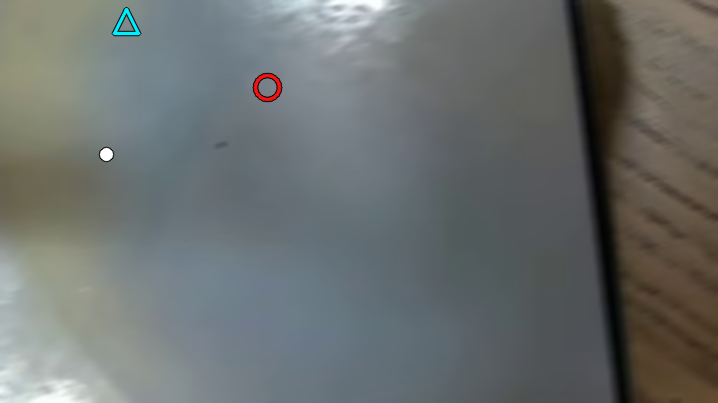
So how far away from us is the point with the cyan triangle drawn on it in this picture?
0.093 m

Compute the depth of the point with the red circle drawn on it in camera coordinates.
0.092 m

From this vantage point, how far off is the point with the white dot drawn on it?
0.087 m

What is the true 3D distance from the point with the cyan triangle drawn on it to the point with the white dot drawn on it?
0.017 m

